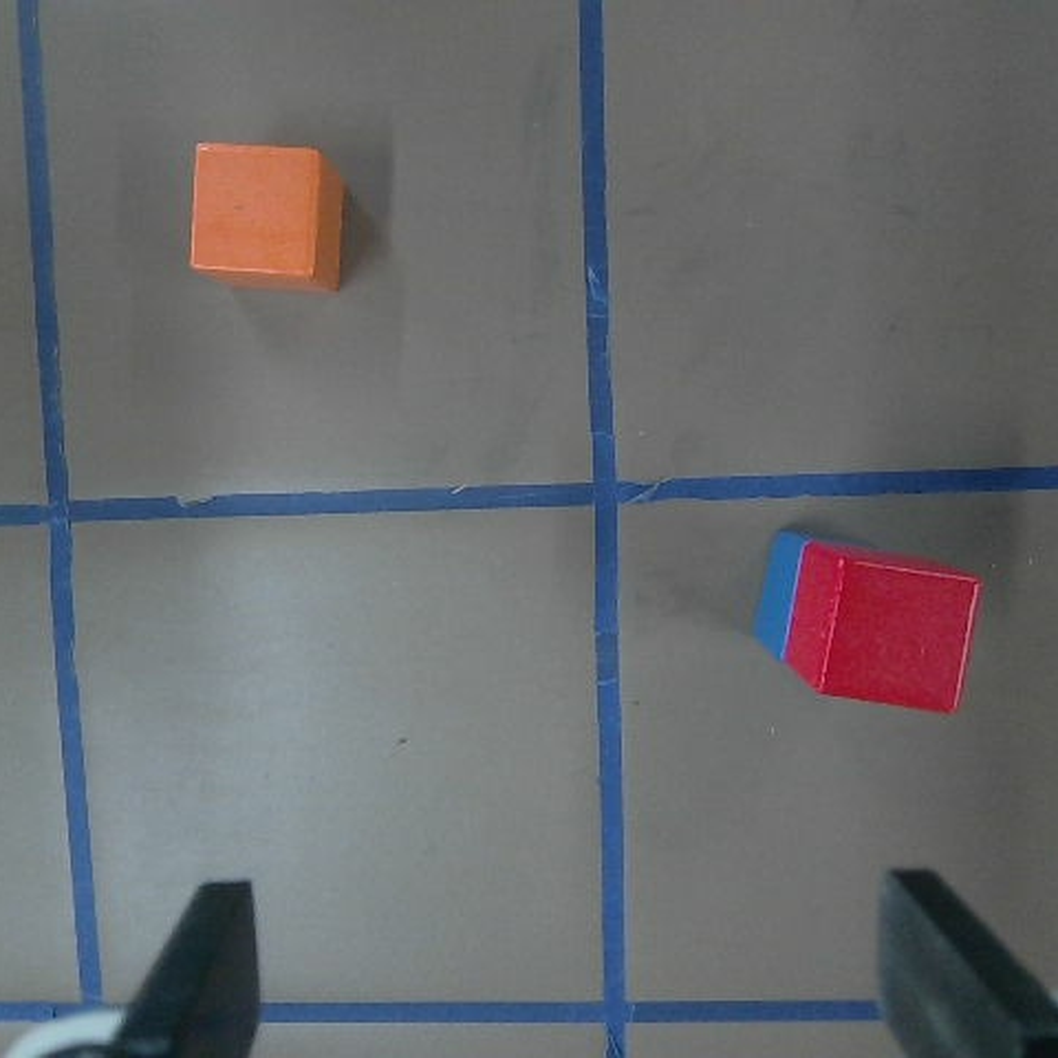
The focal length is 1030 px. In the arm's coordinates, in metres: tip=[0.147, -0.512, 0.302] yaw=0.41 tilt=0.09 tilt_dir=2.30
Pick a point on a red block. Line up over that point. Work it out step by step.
Red block: at (884, 622)
Spot straight below the gripper: (534, 643)
Offset right in the image ≈ 0.119 m
Offset up in the image ≈ 0.019 m
Image right, in the arm's axes = (cos(yaw), sin(yaw)) = (cos(0.41), sin(0.41)) = (0.917, 0.399)
Image up, in the arm's axes = (-sin(yaw), cos(yaw)) = (-0.399, 0.917)
Move = offset right × image right + offset up × image up = 0.119 × (0.917, 0.399) + 0.019 × (-0.399, 0.917) = (0.102, 0.065) m
Goal = tip + move = (0.147, -0.512) + (0.102, 0.065) = (0.249, -0.447) m
Length of the move = √(0.102² + 0.065²) = 0.121 m
Lined up before the move (within 0.02 m)? 0.121 ≥ 0.02, so no
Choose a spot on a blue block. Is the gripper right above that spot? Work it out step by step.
Blue block: at (785, 556)
Spot straight below the gripper: (534, 643)
Offset right in the image ≈ 0.103 m
Offset up in the image ≈ 0.039 m
Image right, in the arm's axes = (cos(yaw), sin(yaw)) = (cos(0.41), sin(0.41)) = (0.917, 0.399)
Image up, in the arm's axes = (-sin(yaw), cos(yaw)) = (-0.399, 0.917)
Move = offset right × image right + offset up × image up = 0.103 × (0.917, 0.399) + 0.039 × (-0.399, 0.917) = (0.079, 0.077) m
Goal = tip + move = (0.147, -0.512) + (0.079, 0.077) = (0.226, -0.435) m
Length of the move = √(0.079² + 0.077²) = 0.110 m
Lined up (within 0.02 m)? 0.110 ≥ 0.02, so no
